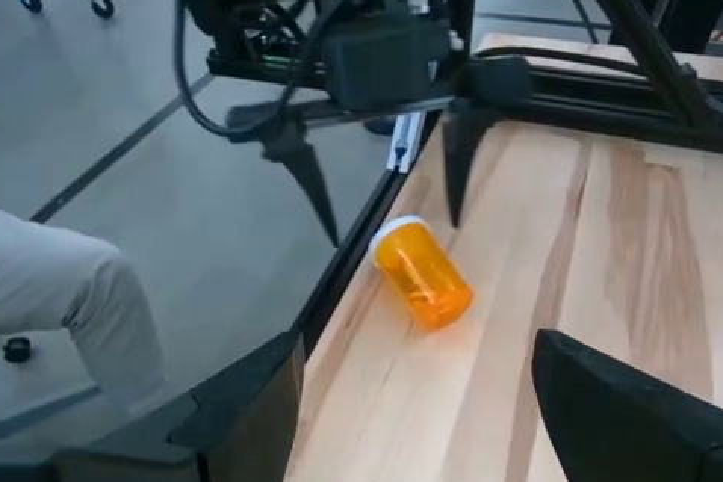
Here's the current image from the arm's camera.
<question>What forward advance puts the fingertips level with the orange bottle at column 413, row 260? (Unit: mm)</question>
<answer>~193 millimeters</answer>
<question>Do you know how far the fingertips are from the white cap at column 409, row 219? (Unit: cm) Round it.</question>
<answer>~22 centimeters</answer>
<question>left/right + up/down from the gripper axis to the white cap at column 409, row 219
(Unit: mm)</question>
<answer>12 millimeters right, 28 millimeters down</answer>
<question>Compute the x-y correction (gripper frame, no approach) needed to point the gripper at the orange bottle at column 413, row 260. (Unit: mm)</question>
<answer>14 millimeters right, 48 millimeters down</answer>
